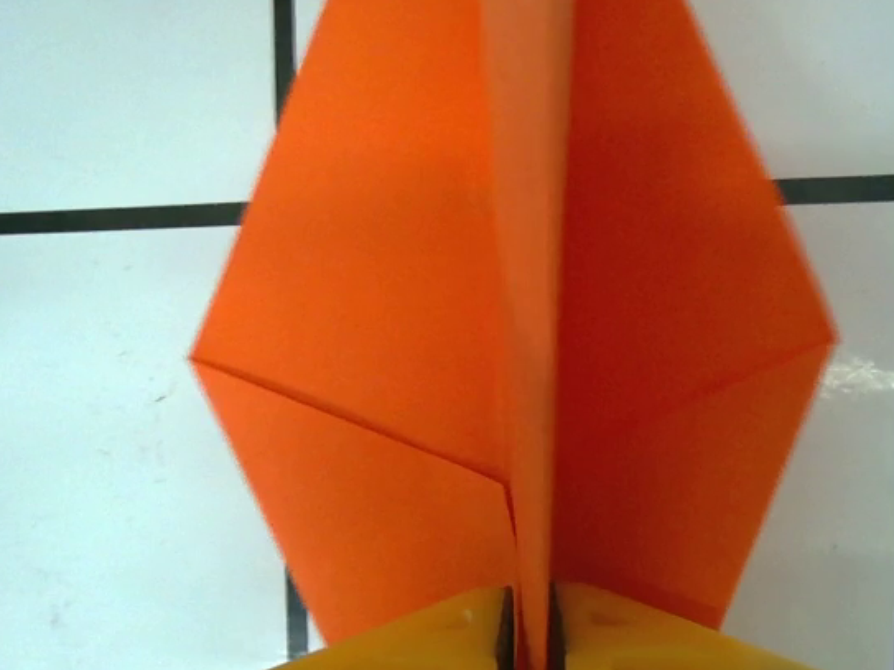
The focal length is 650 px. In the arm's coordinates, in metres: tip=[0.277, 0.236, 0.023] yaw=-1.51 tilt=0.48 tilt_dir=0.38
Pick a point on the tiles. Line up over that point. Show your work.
Tiles: pixel (121, 109)
Spot straight below the gripper: (544, 585)
Error right in the picture ≈ -0.074 m
Error up in the picture ≈ 0.084 m
Picture right, in the arm's axes = (cos(yaw), sin(yaw)) = (cos(-1.51), sin(-1.51)) = (0.061, -0.998)
Picture up, in the arm's axes = (-sin(yaw), cos(yaw)) = (0.998, 0.061)
Move = error right × picture right + error up × picture up = -0.074 × (0.061, -0.998) + 0.084 × (0.998, 0.061) = (0.079, 0.079) m
Target = tip + move = (0.277, 0.236) + (0.079, 0.079) = (0.356, 0.315) m
Length of the move = √(0.079² + 0.079²) = 0.112 m
Lined up before the move (within 0.02 m)? 0.112 ≥ 0.02, so no
